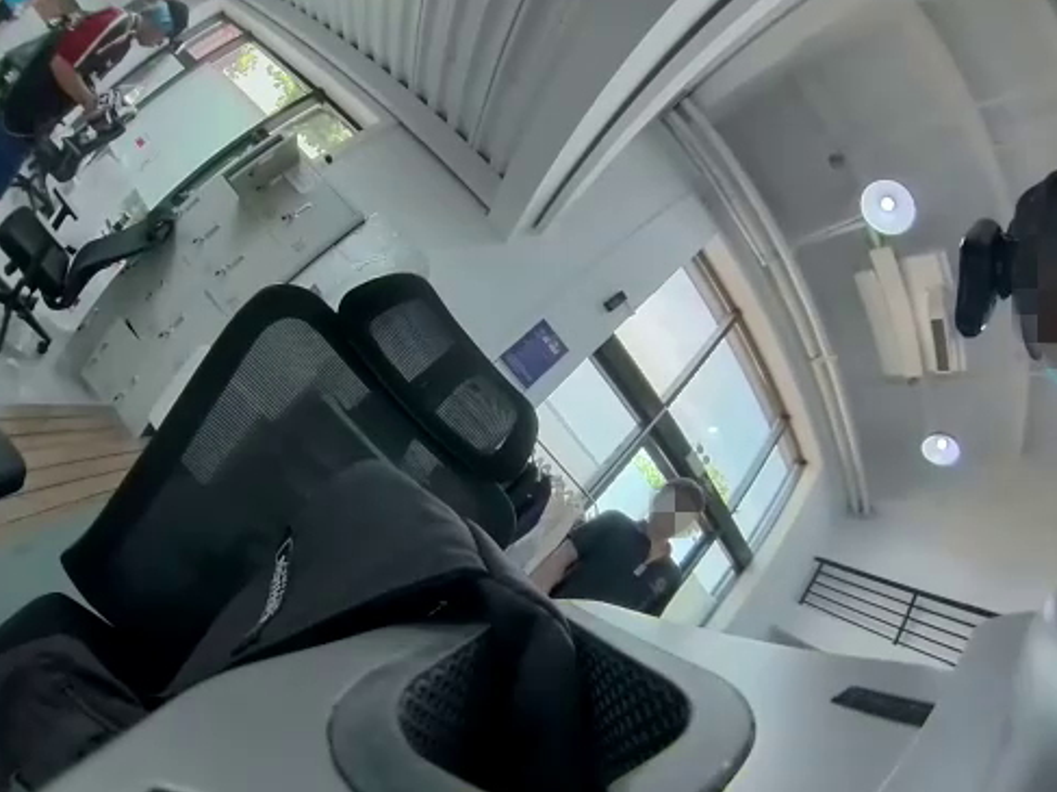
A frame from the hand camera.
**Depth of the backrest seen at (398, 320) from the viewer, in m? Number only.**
0.444

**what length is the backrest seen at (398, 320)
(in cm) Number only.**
35.6

